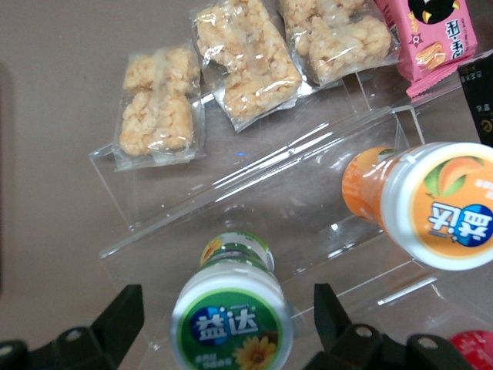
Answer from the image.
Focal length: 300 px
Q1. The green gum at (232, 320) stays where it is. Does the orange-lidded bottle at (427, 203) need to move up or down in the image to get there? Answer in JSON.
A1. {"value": "down"}

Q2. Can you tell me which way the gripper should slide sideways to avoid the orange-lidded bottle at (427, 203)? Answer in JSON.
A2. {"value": "left"}

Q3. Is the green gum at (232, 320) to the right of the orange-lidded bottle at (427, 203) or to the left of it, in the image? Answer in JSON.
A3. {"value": "left"}

